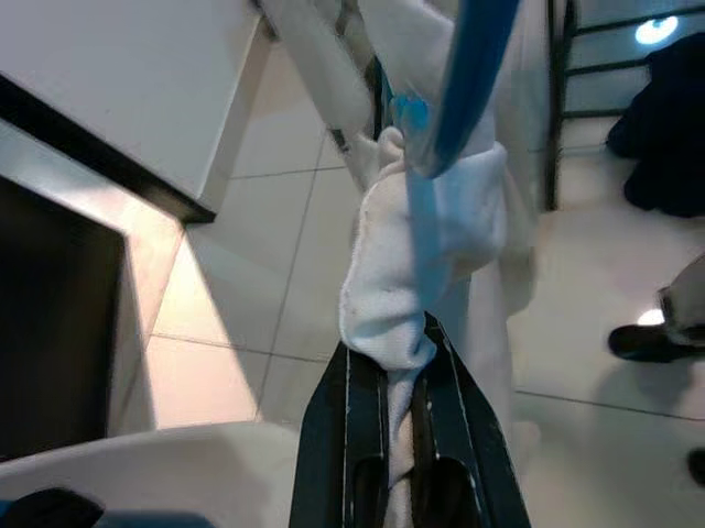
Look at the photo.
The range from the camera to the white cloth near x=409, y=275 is 8.4 cm.
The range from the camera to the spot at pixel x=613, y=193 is 87.6 cm.
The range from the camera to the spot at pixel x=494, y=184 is 8.8 cm.
